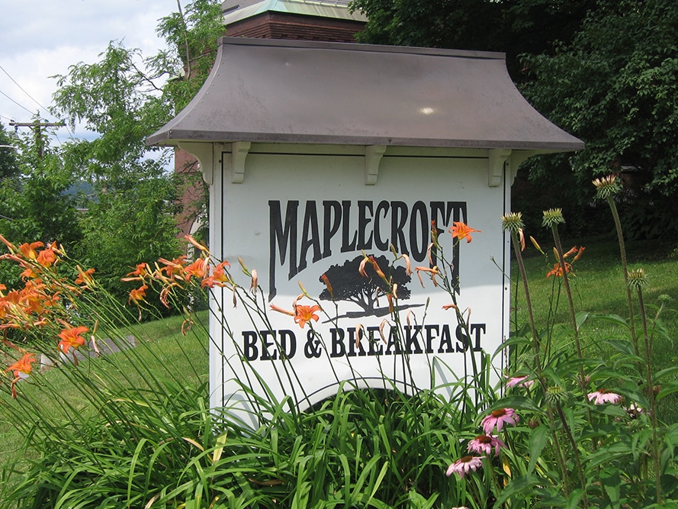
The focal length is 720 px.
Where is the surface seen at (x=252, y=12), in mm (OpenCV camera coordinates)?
(-2732, -7664, 22917)

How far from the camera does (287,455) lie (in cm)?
323

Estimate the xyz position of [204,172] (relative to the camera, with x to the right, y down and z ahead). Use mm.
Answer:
(-701, -426, 3776)

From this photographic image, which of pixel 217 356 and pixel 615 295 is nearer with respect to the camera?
pixel 217 356

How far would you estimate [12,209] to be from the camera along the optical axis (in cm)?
1834

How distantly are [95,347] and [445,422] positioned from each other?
5.19 feet

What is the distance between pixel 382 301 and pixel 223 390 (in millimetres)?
946

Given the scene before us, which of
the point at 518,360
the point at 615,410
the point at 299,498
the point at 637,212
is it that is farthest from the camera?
the point at 637,212

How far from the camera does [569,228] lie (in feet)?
68.3

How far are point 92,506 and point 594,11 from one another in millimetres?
13581

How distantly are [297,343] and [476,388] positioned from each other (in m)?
1.01

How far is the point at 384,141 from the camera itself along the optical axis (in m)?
3.59

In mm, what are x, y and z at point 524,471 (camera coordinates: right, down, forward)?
(771, 904, 3003)

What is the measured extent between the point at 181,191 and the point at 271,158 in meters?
10.3

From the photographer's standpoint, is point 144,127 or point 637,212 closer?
point 144,127

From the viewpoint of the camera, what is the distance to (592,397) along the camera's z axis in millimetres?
3088

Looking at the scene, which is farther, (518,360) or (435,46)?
(435,46)

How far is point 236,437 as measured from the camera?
3340 mm

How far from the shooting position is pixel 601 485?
8.51 ft

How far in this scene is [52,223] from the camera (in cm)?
1815

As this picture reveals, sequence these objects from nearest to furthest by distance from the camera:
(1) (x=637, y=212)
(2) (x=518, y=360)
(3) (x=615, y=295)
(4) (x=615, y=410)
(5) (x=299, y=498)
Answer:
(4) (x=615, y=410) → (5) (x=299, y=498) → (2) (x=518, y=360) → (3) (x=615, y=295) → (1) (x=637, y=212)

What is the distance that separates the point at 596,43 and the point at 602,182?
1201 centimetres

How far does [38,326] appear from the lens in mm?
3138
